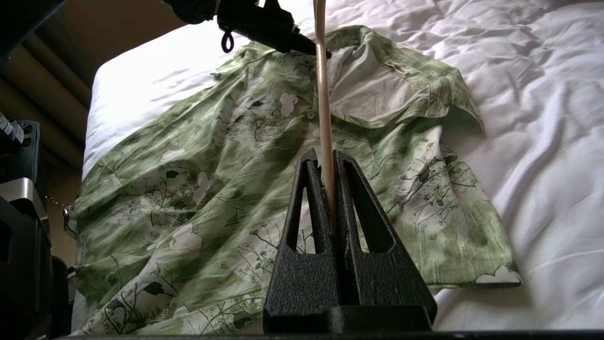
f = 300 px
Out of point (508, 250) and point (570, 169), closest to the camera is point (508, 250).
Out of point (16, 78) and point (495, 324), closest to the camera is point (495, 324).
Out of point (545, 210) and point (226, 158), closest to the camera is point (545, 210).
